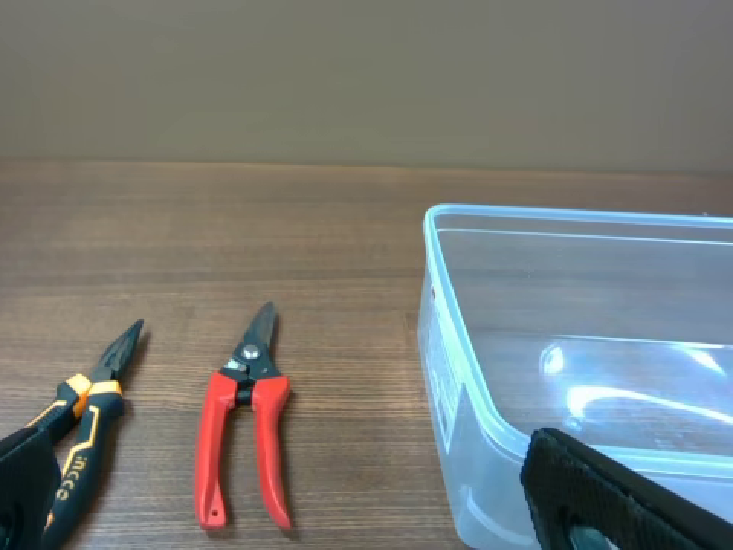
### Left/right offset of the pliers at (248, 382) with respect to the end effector?
(1) right: 3 cm
(2) left: 3 cm
2

### I need the approach-axis distance from the fingertips to the pliers at (248, 382).
(1) 18 cm
(2) 12 cm
1

